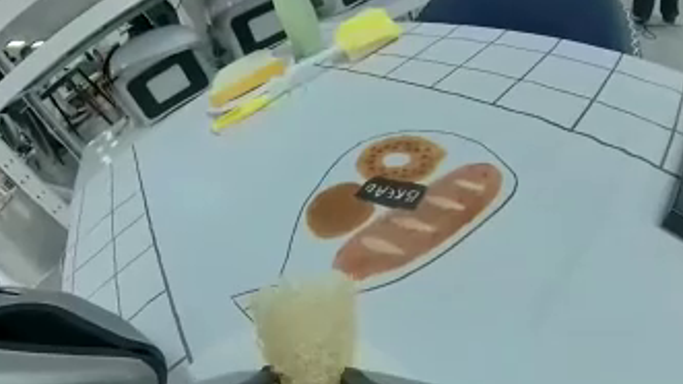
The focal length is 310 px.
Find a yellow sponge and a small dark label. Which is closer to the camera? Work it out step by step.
Yellow sponge: at (370, 29), depth ≈ 38.0 cm
Small dark label: at (378, 190), depth ≈ 21.9 cm
Compare the depths: 21.9 < 38.0
Closer: small dark label
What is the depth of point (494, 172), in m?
0.191
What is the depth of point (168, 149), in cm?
43.5
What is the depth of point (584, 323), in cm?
11.3
